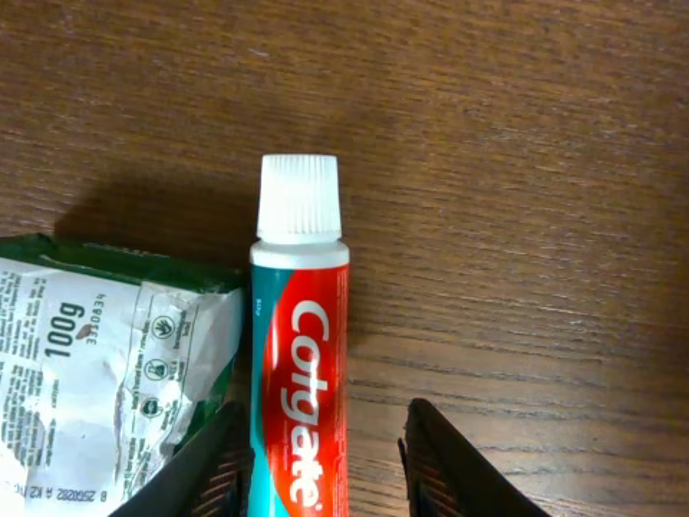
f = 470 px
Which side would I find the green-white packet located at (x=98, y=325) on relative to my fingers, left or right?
Left
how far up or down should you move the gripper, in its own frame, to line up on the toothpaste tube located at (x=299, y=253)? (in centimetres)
Up 3.3 cm
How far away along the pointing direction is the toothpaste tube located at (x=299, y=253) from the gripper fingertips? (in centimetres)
Approx. 1.2 cm
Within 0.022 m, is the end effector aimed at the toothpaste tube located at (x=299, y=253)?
No
